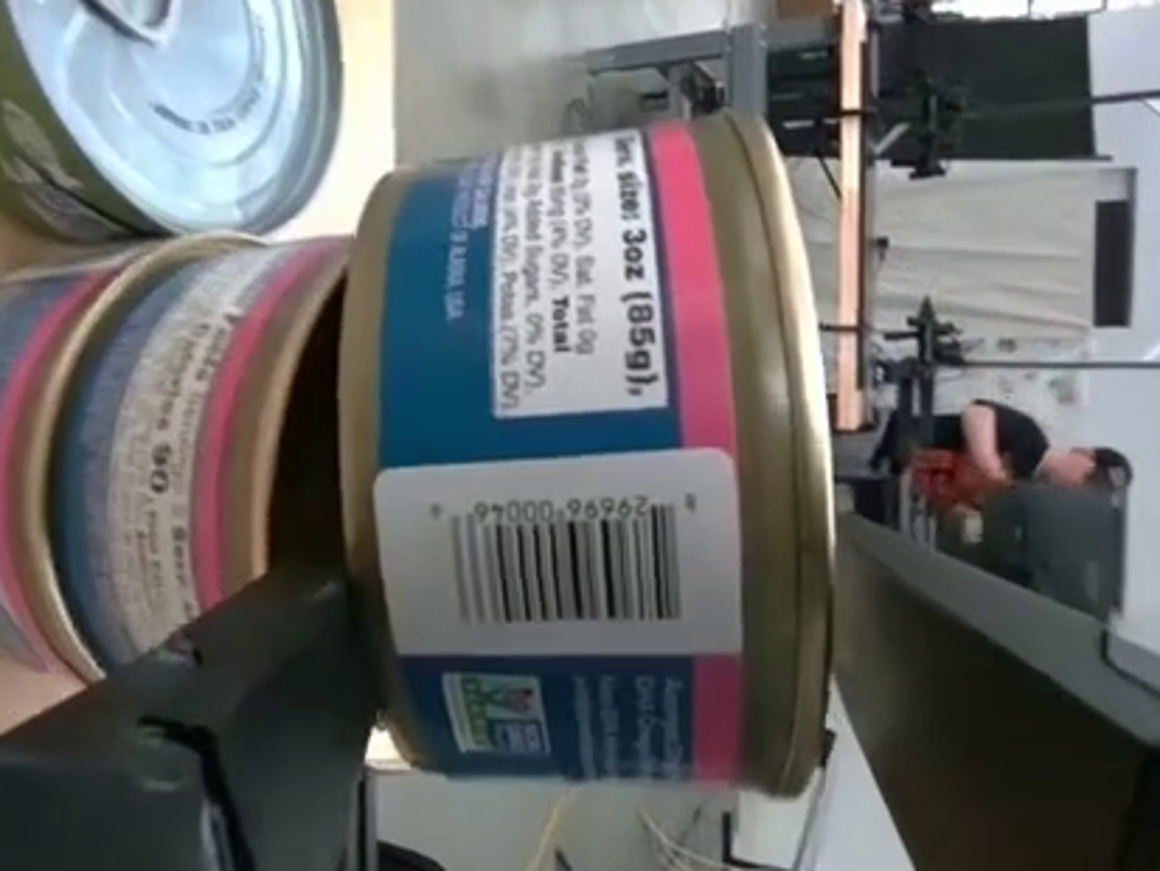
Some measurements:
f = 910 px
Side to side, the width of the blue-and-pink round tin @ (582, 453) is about 4.8 centimetres.
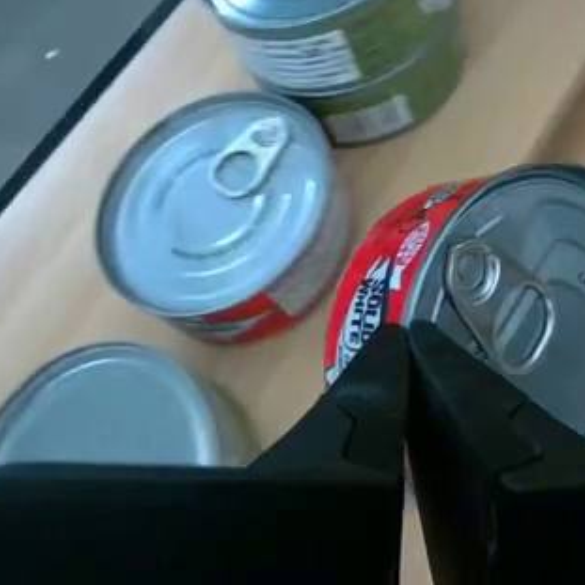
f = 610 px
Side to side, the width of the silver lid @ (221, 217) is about 8.3 centimetres.
